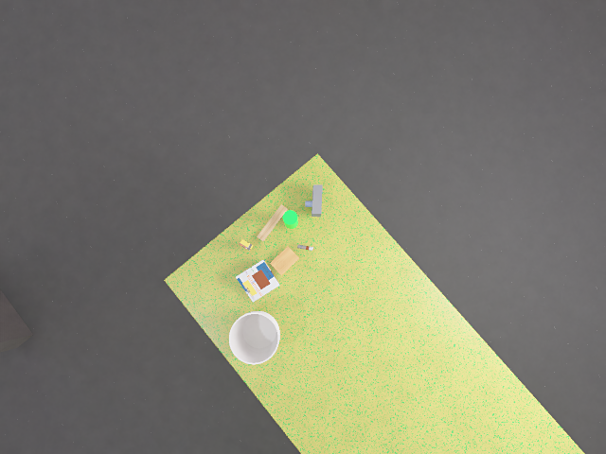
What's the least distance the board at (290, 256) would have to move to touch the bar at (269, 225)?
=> about 57 millimeters
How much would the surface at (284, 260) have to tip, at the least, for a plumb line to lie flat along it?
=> about 83 deg
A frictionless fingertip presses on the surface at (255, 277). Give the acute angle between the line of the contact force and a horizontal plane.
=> about 66 deg
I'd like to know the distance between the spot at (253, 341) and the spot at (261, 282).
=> about 160 millimeters
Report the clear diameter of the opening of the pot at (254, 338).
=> about 114 millimeters
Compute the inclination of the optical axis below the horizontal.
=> about 83 deg
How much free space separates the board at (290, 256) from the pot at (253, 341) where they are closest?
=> about 106 millimeters
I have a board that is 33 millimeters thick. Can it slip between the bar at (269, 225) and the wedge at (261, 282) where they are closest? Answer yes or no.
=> yes
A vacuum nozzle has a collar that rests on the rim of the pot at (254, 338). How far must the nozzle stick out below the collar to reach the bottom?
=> about 104 millimeters
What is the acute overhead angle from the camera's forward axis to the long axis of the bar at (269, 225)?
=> about 37 deg
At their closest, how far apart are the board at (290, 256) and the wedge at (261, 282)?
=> about 9 millimeters
